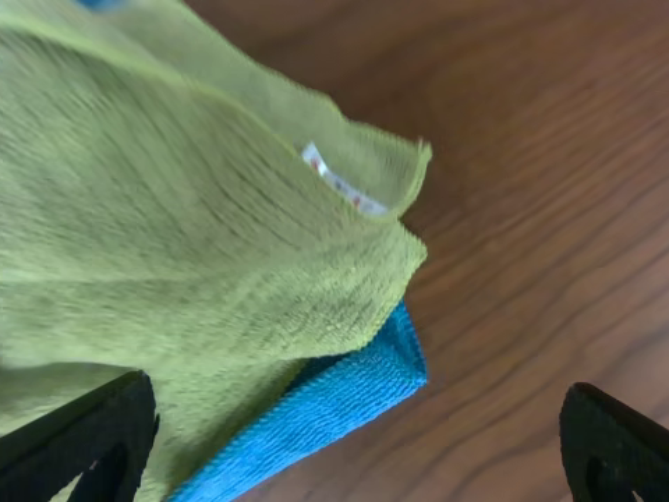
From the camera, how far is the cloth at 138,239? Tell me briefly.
It's 143 millimetres away.

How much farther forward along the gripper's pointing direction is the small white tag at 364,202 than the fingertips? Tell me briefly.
Still 74 millimetres.

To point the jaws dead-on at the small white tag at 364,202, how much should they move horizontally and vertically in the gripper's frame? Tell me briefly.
Go 3 millimetres right and 22 millimetres up.

